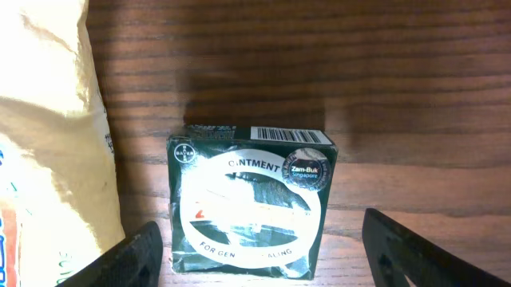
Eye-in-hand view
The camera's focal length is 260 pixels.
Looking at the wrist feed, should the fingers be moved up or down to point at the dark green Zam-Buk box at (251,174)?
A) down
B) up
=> B)
